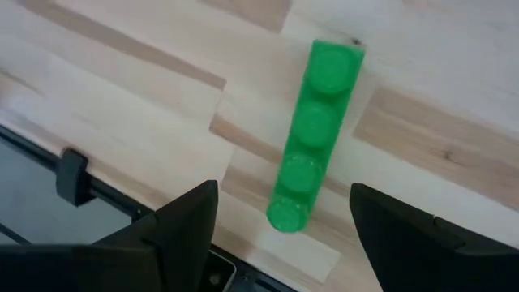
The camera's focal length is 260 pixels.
**For the TCP to reach the small green plastic brick at x=336, y=59, what translation is needed in the TCP frame? Report lengths in cm.**
right: 3.0, then up: 5.0, then forward: 5.2

